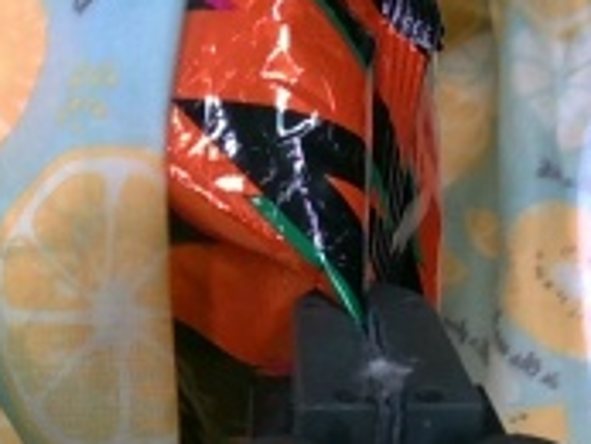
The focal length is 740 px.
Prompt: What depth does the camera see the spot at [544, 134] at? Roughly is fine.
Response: Roughly 24 cm.

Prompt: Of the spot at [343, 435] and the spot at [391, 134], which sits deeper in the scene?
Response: The spot at [391, 134].

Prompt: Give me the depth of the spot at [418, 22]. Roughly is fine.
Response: Roughly 16 cm.

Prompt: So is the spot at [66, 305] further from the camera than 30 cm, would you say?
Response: No.

